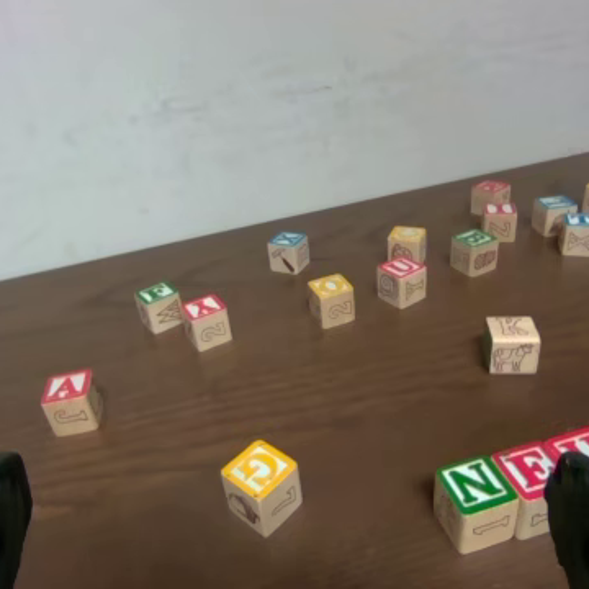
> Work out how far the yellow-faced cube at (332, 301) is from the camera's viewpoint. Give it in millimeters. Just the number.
422
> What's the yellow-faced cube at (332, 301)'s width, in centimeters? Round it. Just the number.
4
